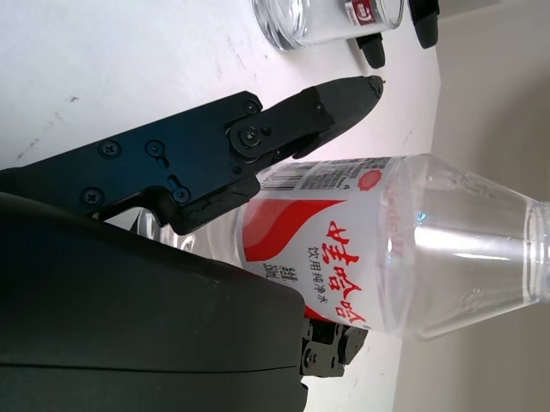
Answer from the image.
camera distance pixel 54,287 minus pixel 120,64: -9.9 centimetres
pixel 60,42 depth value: 12.6 centimetres
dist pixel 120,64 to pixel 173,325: 13.0 centimetres
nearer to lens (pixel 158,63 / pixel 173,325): Pixel 173,325
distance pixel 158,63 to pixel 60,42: 4.5 centimetres
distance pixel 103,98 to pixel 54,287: 11.7 centimetres
